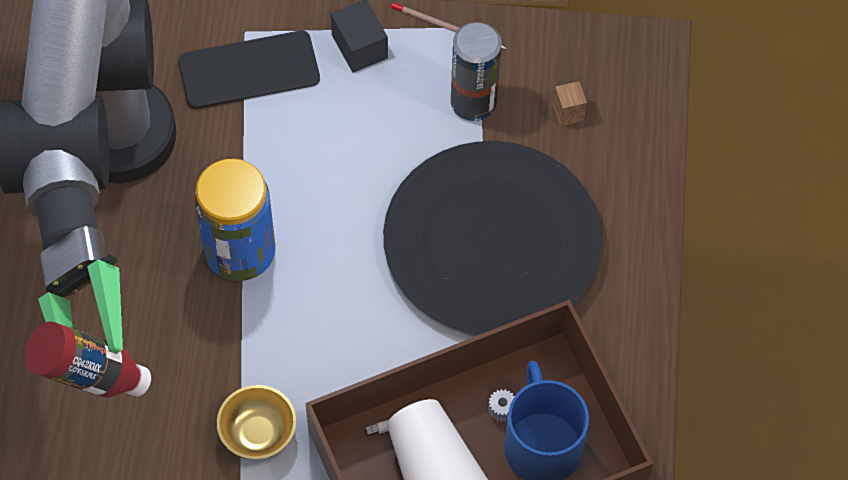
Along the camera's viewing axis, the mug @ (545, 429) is 7 ft out.
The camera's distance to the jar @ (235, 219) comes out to 7 ft.
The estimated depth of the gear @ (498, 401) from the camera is 7 ft.
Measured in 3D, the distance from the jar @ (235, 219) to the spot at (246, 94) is 1 ft.
